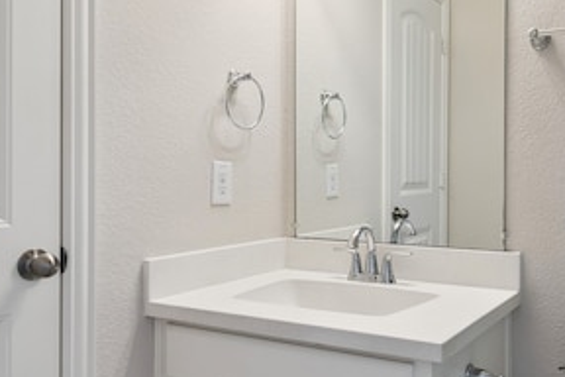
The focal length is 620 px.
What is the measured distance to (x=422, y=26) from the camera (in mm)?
1769

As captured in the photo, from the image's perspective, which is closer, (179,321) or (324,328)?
(324,328)

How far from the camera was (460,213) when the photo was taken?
5.60 ft

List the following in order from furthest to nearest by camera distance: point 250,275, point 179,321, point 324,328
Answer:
point 250,275 > point 179,321 > point 324,328

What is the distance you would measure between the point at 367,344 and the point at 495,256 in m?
0.57

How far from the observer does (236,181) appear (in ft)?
6.13

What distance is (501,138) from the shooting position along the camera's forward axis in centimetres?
163

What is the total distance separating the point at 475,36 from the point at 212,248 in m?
0.94

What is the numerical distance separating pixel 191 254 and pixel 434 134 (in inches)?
29.4

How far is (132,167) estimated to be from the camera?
1.57 m

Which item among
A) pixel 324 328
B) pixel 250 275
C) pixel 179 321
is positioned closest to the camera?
pixel 324 328

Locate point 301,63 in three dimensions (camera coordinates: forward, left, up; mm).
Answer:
(2002, -67, 403)

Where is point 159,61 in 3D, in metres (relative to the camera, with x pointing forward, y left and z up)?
(1.62, 0.30, 0.32)

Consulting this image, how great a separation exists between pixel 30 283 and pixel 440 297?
0.93m

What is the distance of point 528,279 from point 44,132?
4.00 feet

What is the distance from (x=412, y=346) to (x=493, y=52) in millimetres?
870

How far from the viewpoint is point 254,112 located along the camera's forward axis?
1.92 m

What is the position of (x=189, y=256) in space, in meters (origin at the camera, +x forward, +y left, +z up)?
(1.71, 0.23, -0.17)

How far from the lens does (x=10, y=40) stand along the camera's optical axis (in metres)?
1.32

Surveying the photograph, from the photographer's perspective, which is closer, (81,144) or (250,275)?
(81,144)

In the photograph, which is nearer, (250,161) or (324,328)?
(324,328)

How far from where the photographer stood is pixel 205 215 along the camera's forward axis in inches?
69.9

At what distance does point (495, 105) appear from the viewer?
163 centimetres
